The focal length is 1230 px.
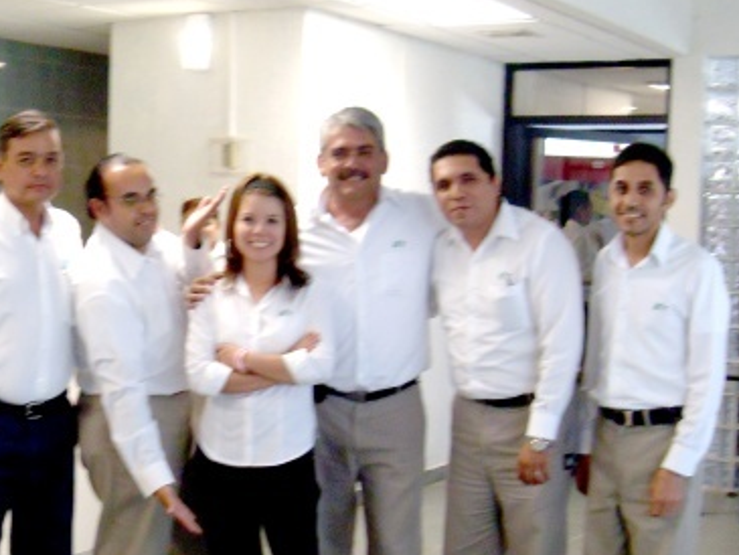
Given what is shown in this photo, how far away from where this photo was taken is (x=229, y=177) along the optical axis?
599 centimetres

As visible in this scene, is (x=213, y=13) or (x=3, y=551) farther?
(x=213, y=13)

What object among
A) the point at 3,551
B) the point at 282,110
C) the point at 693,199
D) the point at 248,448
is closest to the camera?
the point at 248,448

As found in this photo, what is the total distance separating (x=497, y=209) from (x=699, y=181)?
12.6 feet

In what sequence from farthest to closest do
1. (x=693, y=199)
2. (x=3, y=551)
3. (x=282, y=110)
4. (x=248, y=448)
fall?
(x=693, y=199) > (x=282, y=110) > (x=3, y=551) > (x=248, y=448)

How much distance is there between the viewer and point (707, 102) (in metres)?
7.04

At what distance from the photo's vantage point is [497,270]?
3.41m

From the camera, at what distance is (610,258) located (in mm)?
3365

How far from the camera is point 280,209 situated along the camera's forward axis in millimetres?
3284

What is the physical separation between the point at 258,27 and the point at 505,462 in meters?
3.20

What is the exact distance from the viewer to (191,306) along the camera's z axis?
11.1ft

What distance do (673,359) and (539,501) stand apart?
0.53 metres

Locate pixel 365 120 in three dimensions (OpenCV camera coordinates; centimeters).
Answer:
(-1, -45, 353)

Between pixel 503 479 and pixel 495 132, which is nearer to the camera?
pixel 503 479

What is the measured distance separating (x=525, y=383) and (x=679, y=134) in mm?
4033

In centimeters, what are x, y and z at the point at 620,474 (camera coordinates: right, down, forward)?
(67, 53, 326)

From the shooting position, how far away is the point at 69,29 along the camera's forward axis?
22.0 ft

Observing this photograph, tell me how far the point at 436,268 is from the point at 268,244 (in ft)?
1.88

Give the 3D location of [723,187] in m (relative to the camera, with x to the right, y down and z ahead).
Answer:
(2.00, -0.51, 6.99)

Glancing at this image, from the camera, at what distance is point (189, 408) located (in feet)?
11.6

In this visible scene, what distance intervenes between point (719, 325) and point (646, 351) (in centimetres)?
20

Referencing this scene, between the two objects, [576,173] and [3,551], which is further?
[576,173]

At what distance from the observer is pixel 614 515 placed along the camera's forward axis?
3.31 m
